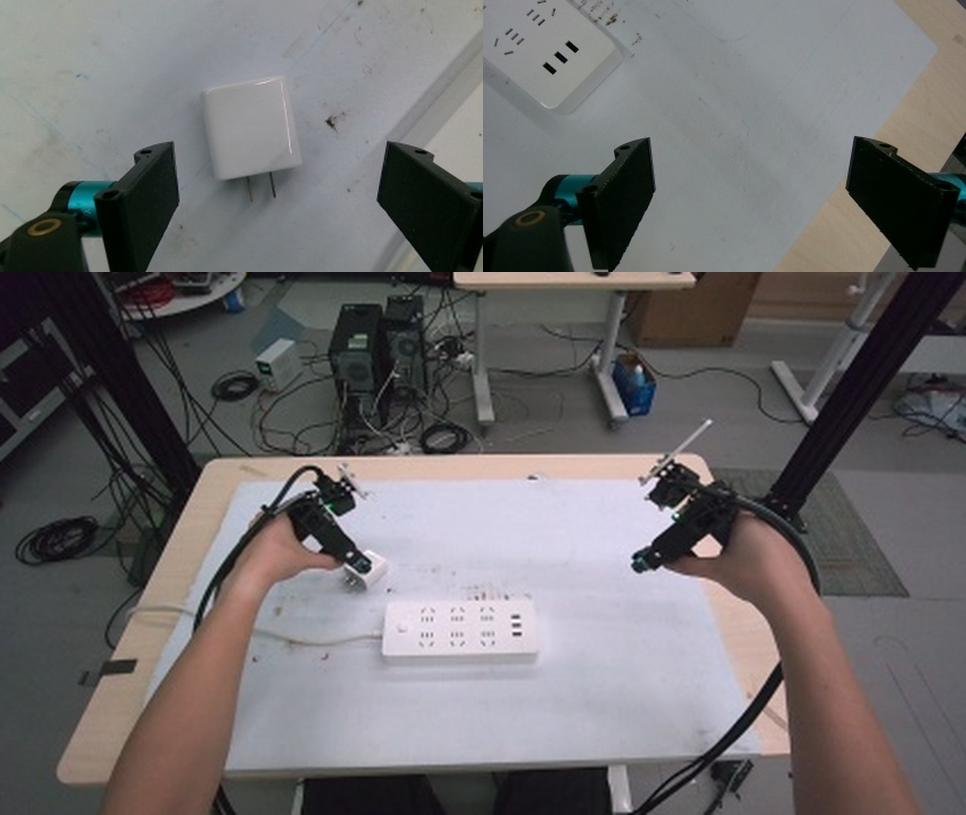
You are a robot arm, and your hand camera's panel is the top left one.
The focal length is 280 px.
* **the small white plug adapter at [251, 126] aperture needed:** 0.045 metres
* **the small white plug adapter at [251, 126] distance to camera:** 0.144 metres
